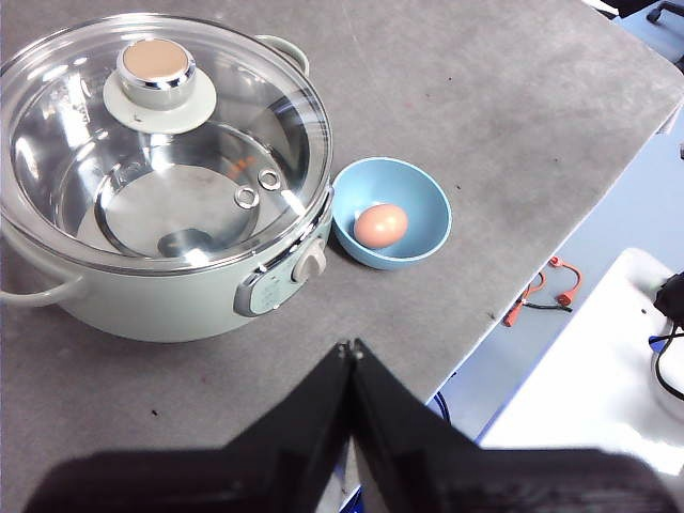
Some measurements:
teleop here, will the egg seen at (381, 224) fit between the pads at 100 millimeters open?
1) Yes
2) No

1)

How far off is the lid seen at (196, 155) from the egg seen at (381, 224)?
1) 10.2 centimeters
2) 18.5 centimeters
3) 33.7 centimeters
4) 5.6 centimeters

2)

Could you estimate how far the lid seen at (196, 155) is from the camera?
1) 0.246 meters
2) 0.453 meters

2)

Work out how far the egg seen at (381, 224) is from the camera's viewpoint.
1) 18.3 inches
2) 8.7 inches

1)

